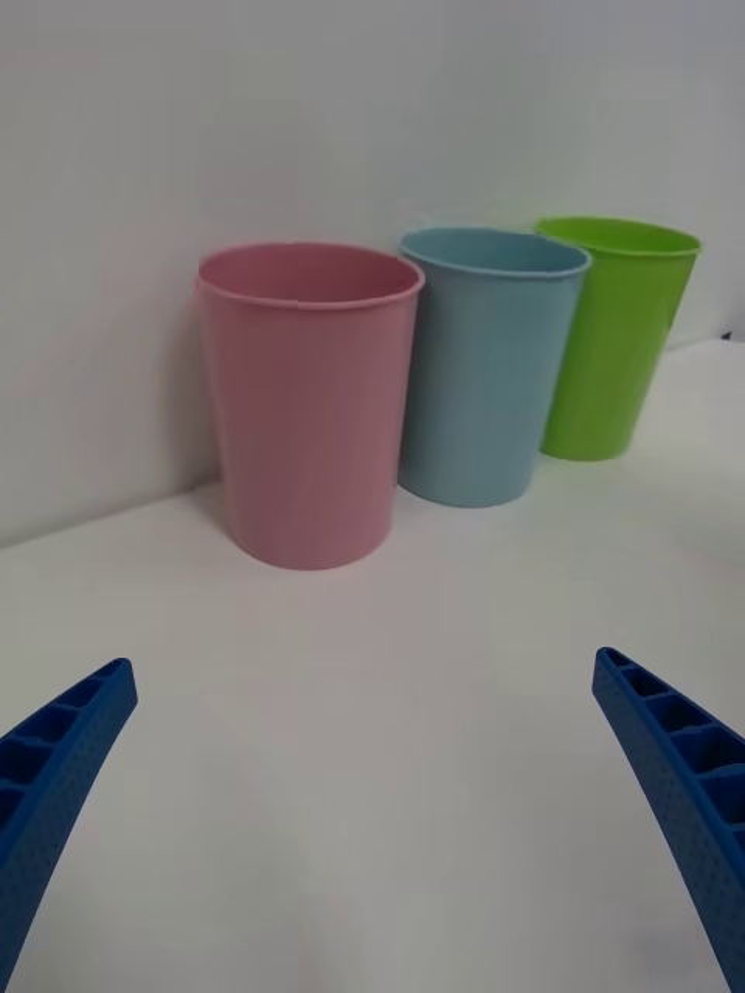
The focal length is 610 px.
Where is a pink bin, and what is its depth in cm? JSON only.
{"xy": [309, 377], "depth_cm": 40.3}
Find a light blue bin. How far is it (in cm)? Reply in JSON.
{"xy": [489, 339], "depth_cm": 48.9}
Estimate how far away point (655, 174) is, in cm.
71.8
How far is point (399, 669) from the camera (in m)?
0.421
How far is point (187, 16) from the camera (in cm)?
40.2
